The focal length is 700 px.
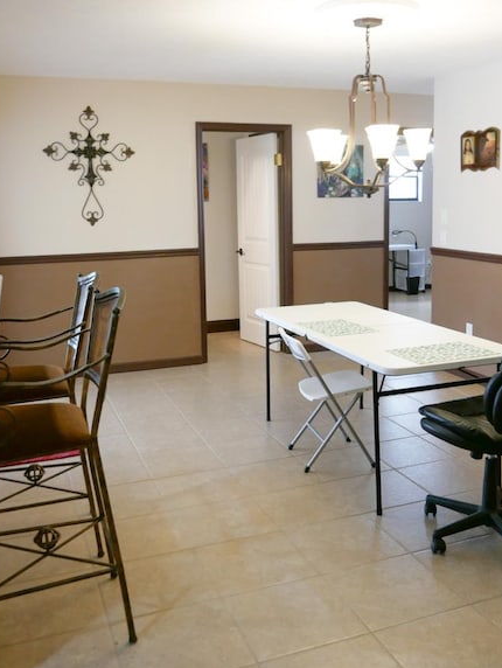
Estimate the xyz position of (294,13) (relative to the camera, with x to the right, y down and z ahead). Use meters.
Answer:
(0.22, -1.64, 3.43)

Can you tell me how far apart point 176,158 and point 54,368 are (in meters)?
2.96

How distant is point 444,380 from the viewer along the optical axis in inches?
213

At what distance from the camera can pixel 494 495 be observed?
294 centimetres

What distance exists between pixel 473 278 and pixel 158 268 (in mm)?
2534

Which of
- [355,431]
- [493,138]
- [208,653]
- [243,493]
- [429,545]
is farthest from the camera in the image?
[493,138]

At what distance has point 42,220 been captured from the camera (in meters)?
5.43

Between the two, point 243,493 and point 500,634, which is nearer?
point 500,634

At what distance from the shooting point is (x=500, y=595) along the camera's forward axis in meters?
2.59

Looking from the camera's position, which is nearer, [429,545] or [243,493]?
[429,545]

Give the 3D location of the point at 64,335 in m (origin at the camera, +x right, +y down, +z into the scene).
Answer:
(-0.70, 0.00, 2.66)

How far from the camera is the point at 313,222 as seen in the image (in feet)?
20.5

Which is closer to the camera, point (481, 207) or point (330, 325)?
point (330, 325)

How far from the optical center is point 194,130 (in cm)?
567

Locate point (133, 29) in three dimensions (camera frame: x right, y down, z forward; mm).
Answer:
(-656, -1696, 3794)

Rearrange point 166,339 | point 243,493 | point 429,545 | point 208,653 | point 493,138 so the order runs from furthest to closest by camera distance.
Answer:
point 166,339 → point 493,138 → point 243,493 → point 429,545 → point 208,653

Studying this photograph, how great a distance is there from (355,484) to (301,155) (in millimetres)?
3437

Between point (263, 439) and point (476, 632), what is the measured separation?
1972mm

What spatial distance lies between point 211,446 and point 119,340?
1986 mm

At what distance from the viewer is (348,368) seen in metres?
5.70

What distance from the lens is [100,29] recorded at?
12.5 ft

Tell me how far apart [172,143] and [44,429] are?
12.5 ft

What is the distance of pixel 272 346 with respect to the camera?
6.47m
